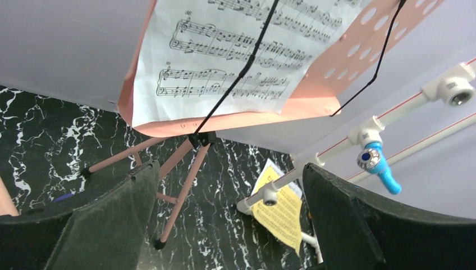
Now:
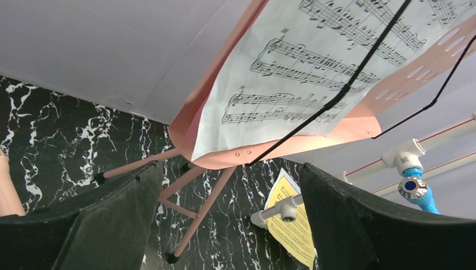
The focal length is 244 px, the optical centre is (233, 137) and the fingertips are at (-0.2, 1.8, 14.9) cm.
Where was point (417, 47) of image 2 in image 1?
[335, 26]
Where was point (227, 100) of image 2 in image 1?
[157, 75]
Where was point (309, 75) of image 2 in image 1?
[232, 52]
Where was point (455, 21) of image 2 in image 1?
[363, 1]
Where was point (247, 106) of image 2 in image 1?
[180, 80]
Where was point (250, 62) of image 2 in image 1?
[167, 40]
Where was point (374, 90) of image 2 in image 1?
[314, 68]
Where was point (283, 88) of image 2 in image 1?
[210, 65]
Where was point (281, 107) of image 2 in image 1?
[216, 83]
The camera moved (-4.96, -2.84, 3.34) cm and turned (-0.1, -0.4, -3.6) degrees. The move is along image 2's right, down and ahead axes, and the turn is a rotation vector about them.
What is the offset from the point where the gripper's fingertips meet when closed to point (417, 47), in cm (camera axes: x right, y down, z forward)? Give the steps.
In image 1: (335, 26)
Lens distortion: small
Corrected for the turn = (335, 26) rotated by (0.1, 0.4, 3.6) degrees = (344, 32)
Shift in x = 344 - 417 = -73 px
Pixels from centre = 344 - 233 = 111 px
Depth = (focal length * move right - pixels from centre * move ahead) / shift = (244 * (-4.96) - 111 * 3.34) / (-73) = (-1210.24 - 370.74) / (-73) = -1580.98 / (-73) = 21.7 cm
Right of the camera ~ 16.7 cm
Down from the camera ~ -8.1 cm
Offset = (right, down, depth) - fingertips = (16.7, -8.1, 21.7) - (-0.2, 1.8, 14.9) = (16.9, -9.9, 6.8) cm
Between the fingers? no
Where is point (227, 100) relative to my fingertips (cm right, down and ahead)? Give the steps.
In image 1: (157, 75)
Lens distortion: small
Corrected for the turn = (157, 75) rotated by (0.1, 0.4, 3.6) degrees = (163, 70)
Shift in x = 163 - 227 = -64 px
Pixels from centre = 163 - 233 = -70 px
Depth = (focal length * move right - pixels from centre * move ahead) / shift = (244 * (-4.96) - (-70) * 3.34) / (-64) = (-1210.24 - (-233.8)) / (-64) = -976.44 / (-64) = 15.3 cm
Right of the camera = (x - centre x) * depth / focal length = (227 - 233) * 15.3 / 244 = -0.4 cm
Down from the camera = (y - centre y) * depth / focal length = (100 - 137) * 15.3 / 244 = -2.3 cm
Offset = (right, down, depth) - fingertips = (-0.4, -2.3, 15.3) - (-0.2, 1.8, 14.9) = (-0.2, -4.1, 0.4) cm
Between the fingers? no
